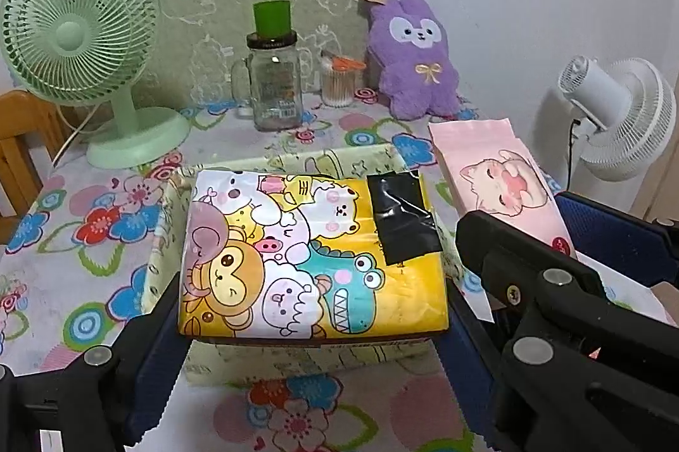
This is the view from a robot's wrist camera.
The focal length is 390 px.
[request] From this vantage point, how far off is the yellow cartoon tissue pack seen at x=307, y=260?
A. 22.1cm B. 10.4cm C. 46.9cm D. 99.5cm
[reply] B. 10.4cm
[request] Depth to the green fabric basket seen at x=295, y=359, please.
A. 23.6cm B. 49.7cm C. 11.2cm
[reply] A. 23.6cm
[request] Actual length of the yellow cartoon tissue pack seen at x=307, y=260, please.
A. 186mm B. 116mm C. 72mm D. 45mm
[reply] C. 72mm
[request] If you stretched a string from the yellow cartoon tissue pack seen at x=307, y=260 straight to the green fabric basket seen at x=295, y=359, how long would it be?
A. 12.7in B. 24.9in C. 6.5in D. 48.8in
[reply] C. 6.5in
